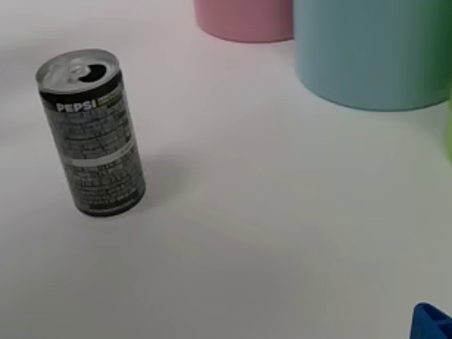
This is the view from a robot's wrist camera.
<question>Edge to edge, how wide is the Pepsi label, in centimeters?</question>
<answer>Around 4.9 cm.</answer>
<question>What's the overall length of the Pepsi label, in centimeters?</question>
<answer>Around 11.1 cm.</answer>
